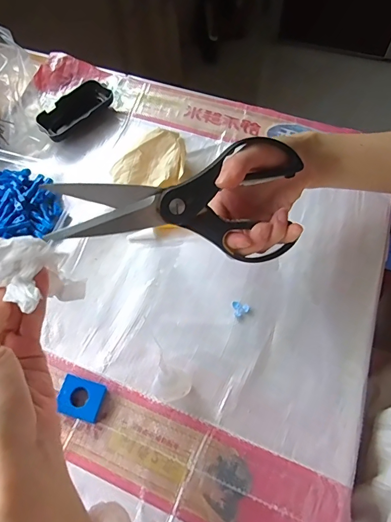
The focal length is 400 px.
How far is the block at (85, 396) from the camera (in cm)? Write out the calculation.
Edges: (58, 392), (102, 406)
Physical size across the view ≈ 4.3 cm
Size in the image = √((102 − 58)² + (406 − 392)²) = 46 px
Distance from the camera = focal length × physical size / size in the image = 400 × 4.3 / 46 = 37.4 cm
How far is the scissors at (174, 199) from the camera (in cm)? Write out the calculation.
Edges: (47, 235), (295, 242)
Physical size across the view ≈ 21.0 cm
Size in the image = √((295 − 47)² + (242 − 235)²) = 248 px
Distance from the camera = focal length × physical size / size in the image = 400 × 21.0 / 248 = 33.9 cm
